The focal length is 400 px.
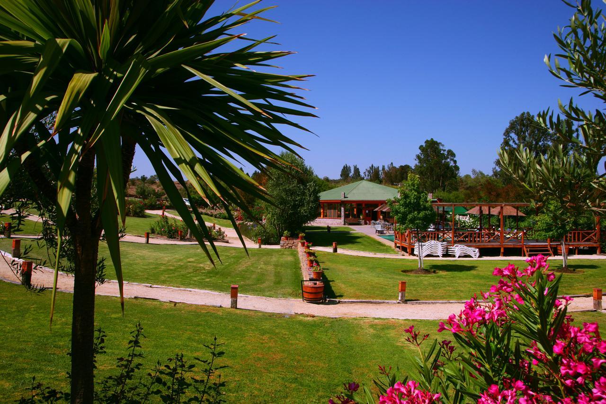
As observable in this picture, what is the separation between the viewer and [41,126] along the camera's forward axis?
2377mm

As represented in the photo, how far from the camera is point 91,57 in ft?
7.68

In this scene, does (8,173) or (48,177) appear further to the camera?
(48,177)

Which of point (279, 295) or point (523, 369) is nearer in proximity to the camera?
point (523, 369)

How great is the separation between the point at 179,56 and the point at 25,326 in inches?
330

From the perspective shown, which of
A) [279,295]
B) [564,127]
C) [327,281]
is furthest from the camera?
[327,281]

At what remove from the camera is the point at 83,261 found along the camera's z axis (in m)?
2.74

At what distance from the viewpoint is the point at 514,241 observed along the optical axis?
28594 mm

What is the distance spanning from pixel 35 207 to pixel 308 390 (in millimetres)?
5119

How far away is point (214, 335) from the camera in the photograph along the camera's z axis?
30.8 ft

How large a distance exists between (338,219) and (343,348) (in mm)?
43890

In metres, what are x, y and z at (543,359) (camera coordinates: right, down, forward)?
(1.36, 0.89, 2.28)

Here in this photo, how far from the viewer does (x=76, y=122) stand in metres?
2.62

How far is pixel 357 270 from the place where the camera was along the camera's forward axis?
21406 mm

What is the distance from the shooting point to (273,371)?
757cm

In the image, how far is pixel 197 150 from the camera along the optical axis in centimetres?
262

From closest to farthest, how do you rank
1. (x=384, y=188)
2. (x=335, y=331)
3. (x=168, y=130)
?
(x=168, y=130) < (x=335, y=331) < (x=384, y=188)

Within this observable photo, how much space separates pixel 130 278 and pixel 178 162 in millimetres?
15562

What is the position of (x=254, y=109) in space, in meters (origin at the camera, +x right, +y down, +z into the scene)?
(-0.28, -0.54, 2.33)

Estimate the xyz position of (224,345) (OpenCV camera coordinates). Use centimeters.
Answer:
(-166, 305, 854)

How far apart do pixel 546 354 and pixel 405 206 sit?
64.4 ft

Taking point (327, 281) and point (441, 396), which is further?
point (327, 281)

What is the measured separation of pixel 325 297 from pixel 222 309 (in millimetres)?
4153
